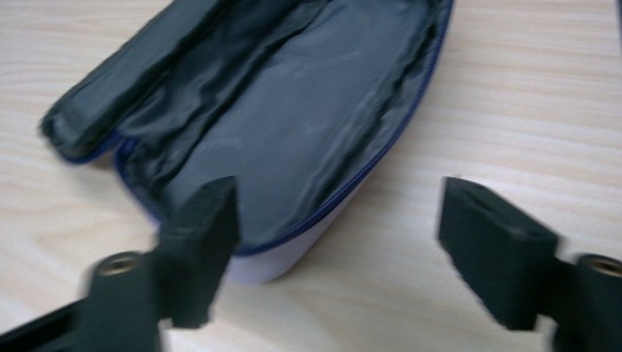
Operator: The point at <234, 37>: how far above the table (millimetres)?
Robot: approximately 16 mm
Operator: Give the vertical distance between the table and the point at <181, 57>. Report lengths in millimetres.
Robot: approximately 25 mm
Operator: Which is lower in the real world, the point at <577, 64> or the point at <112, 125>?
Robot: the point at <577, 64>
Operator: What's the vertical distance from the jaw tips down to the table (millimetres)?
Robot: approximately 53 mm
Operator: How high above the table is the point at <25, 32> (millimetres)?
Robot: approximately 0 mm
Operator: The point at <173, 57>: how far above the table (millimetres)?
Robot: approximately 28 mm
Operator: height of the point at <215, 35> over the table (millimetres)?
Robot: approximately 22 mm
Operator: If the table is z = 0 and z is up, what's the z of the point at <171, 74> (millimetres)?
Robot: approximately 22 mm
